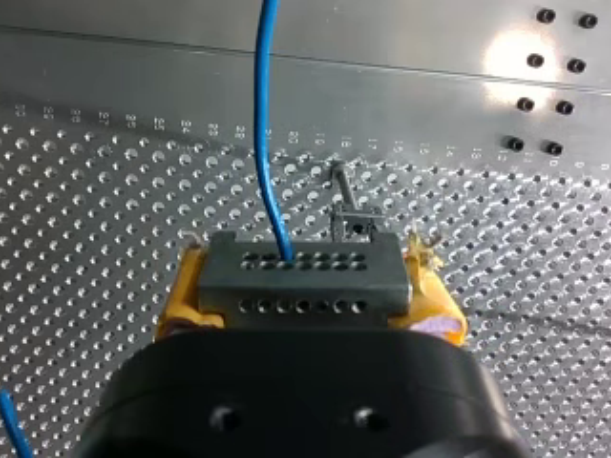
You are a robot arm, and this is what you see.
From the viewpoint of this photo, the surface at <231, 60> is 41.3 cm away.
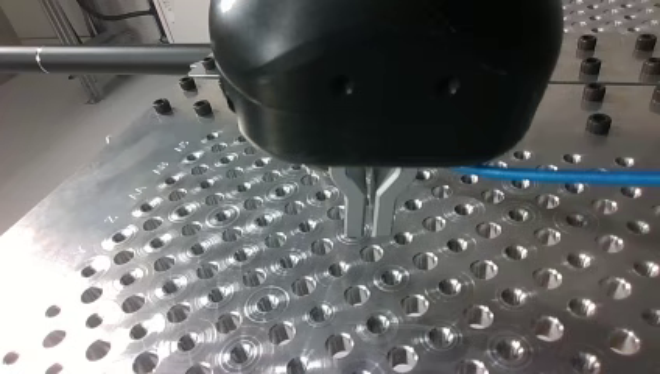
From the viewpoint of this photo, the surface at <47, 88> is 224.5 cm away.
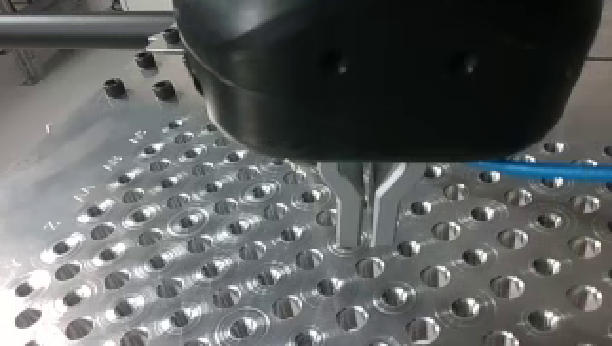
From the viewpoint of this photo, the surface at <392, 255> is 17.9 cm away.
